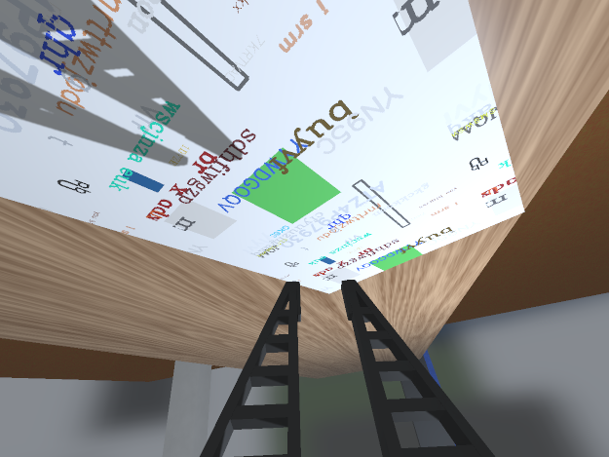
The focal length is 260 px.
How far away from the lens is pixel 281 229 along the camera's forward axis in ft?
0.632

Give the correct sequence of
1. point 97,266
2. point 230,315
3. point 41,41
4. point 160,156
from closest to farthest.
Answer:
point 41,41, point 160,156, point 97,266, point 230,315

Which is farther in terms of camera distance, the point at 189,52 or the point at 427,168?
the point at 427,168

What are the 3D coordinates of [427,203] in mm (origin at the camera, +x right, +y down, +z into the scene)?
(90, -18, 189)

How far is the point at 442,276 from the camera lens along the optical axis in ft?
1.067

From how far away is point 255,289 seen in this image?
11.13 inches

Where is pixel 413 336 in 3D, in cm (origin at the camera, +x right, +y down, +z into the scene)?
(28.9, 28.8, 68.7)

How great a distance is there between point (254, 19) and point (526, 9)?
100 mm

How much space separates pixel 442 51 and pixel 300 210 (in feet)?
0.364

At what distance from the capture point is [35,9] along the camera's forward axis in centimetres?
7.8

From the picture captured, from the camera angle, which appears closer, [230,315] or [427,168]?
[427,168]

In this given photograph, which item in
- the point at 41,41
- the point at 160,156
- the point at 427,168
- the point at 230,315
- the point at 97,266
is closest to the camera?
the point at 41,41

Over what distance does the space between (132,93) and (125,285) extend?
0.644 ft

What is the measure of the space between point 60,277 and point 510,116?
328 mm

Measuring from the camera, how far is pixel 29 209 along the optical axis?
0.144 metres

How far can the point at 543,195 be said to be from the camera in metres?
1.345

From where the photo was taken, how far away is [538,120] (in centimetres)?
14.0

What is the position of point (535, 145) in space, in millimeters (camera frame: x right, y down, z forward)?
(138, -49, 155)

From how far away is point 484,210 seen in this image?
20.9 centimetres

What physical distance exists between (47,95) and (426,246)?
271mm

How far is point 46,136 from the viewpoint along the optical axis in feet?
0.364

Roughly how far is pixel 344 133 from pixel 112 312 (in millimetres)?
310
